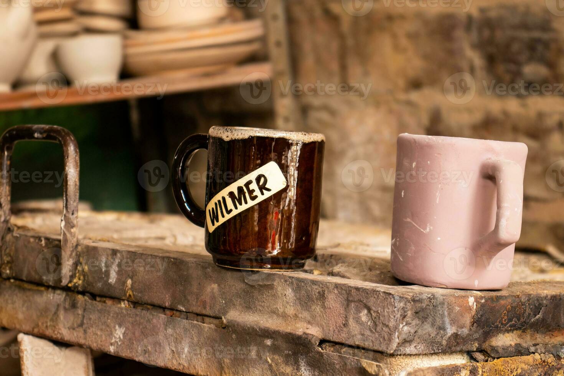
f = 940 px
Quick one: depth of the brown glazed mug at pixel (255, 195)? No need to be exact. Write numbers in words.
Seventy-two centimetres
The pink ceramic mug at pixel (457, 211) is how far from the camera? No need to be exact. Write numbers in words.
Seventy-one centimetres
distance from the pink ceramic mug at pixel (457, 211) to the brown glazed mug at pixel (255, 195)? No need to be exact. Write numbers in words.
Fifteen centimetres
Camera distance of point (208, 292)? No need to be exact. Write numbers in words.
Seventy-seven centimetres
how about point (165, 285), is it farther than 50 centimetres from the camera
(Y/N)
Y
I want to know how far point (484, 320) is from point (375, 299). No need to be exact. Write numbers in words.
Nine centimetres
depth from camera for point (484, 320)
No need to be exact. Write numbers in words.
Seventy-one centimetres
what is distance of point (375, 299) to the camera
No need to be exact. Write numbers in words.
Sixty-nine centimetres
